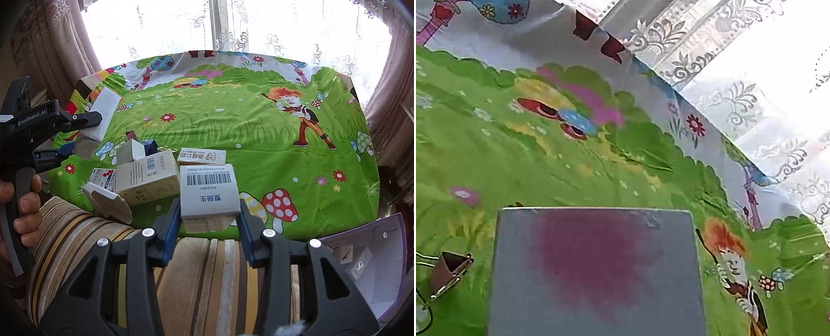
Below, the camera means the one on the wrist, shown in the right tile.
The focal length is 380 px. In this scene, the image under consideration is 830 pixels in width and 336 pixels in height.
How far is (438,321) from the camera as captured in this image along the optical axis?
198 millimetres

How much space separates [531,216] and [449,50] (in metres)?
0.373

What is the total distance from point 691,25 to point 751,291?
0.455m

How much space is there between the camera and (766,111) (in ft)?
2.457

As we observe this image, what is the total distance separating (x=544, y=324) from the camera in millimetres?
97

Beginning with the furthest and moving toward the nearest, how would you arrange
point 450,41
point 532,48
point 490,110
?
point 532,48
point 450,41
point 490,110

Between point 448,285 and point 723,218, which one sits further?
point 723,218

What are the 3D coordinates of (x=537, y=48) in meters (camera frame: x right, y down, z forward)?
(-0.117, -0.176, 0.523)

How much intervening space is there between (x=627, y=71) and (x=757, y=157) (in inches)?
14.69

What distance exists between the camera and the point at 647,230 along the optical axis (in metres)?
0.121

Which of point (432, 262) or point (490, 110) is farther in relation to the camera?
point (490, 110)

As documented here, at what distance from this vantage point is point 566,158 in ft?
1.342

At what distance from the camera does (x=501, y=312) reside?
97 mm

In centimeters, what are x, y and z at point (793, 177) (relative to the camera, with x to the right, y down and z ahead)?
(40.5, 0.3, 85.9)

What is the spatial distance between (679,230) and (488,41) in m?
0.442

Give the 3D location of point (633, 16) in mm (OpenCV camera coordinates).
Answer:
(21, -277, 656)

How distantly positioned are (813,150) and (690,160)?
0.380m

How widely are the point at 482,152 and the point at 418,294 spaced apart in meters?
0.155

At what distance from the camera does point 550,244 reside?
0.113m

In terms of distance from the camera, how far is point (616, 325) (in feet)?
0.330

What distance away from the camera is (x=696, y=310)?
107 millimetres

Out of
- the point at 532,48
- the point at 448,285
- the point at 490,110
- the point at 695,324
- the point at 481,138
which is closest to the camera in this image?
the point at 695,324

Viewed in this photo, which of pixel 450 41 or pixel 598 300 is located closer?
pixel 598 300
